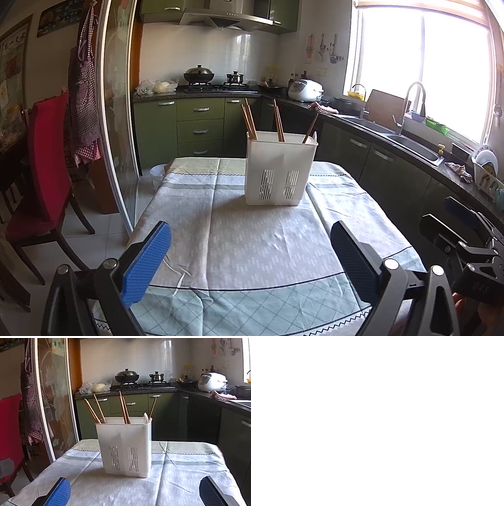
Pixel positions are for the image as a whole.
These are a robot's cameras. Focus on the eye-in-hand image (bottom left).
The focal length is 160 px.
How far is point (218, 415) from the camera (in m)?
1.118
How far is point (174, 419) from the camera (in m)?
2.020
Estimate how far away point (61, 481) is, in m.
0.102
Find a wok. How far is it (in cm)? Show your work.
Pixel: (127, 376)
Edge pixels: (114, 377), (139, 375)
Span in the image = √((139 − 114)² + (377 − 375)²) = 25 px
Physical span ≈ 31.4 cm
Depth = focal length × physical span ÷ span in the image = 160 × 31.4 ÷ 25 = 201.0 cm
